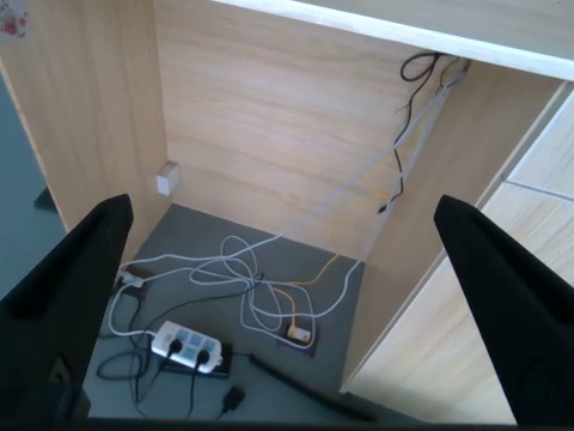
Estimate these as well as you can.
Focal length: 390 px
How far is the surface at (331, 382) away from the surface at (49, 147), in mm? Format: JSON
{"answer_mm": 896}
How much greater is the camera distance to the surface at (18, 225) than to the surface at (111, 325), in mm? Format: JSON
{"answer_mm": 178}
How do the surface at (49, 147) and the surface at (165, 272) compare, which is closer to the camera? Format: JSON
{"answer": "surface at (49, 147)"}
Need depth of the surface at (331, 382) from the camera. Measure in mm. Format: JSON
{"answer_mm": 1088}
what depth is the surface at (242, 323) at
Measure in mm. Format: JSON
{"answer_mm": 1157}
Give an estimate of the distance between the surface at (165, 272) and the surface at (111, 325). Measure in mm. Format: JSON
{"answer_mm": 220}
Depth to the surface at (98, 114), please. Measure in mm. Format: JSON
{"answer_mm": 838}
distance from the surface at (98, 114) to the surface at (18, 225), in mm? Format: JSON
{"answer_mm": 710}
